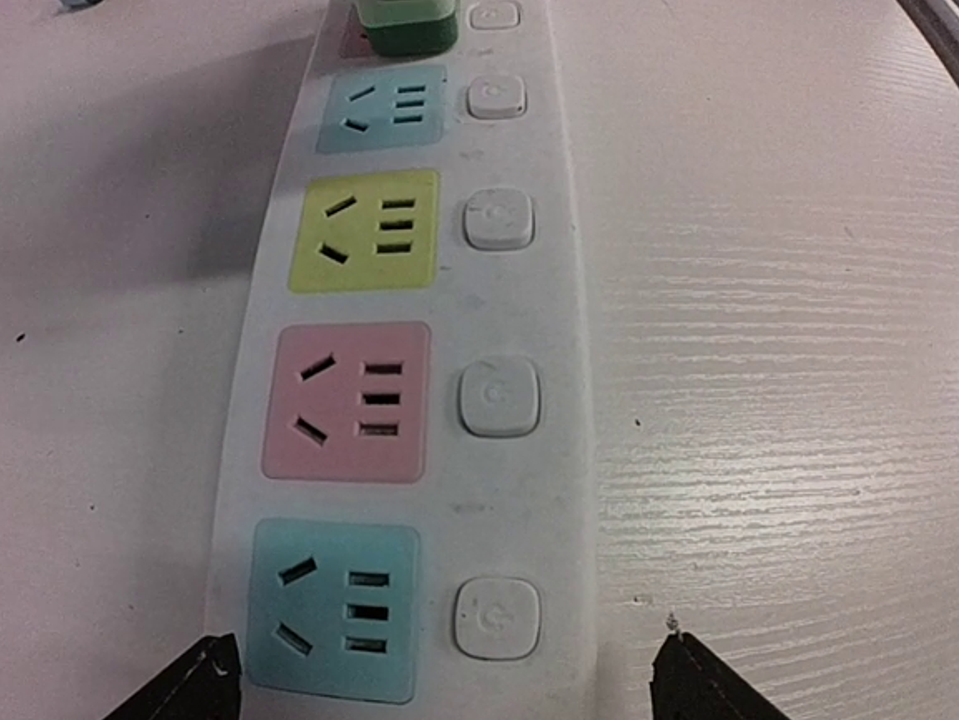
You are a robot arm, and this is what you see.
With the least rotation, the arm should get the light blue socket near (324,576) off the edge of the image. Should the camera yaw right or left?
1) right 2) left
1
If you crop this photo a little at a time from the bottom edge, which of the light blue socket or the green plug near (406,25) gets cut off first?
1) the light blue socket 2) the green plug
1
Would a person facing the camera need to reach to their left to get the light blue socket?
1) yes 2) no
2
